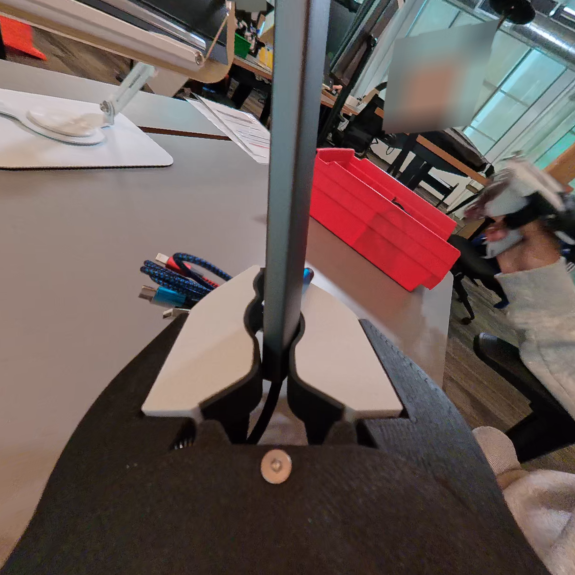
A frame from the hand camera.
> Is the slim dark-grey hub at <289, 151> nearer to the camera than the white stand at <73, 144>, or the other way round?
the slim dark-grey hub
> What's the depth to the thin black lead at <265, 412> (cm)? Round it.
~11 centimetres
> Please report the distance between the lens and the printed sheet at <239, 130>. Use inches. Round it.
~26 inches
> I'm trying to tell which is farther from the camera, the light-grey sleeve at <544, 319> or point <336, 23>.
point <336, 23>
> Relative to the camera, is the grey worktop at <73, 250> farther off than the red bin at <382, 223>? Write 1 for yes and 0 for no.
0
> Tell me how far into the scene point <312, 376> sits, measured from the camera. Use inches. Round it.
~3 inches
